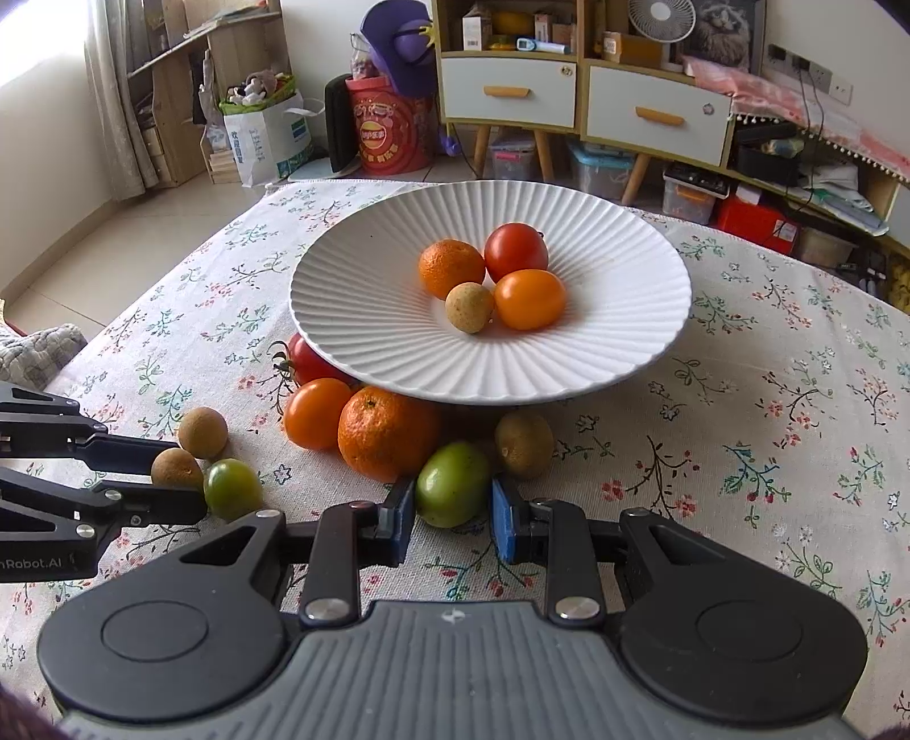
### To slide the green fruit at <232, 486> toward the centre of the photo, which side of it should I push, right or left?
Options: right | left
left

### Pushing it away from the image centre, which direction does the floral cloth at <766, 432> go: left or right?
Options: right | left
right

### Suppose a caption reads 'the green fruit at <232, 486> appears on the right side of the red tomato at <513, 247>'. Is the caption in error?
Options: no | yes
yes

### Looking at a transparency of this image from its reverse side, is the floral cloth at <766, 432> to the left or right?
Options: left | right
left

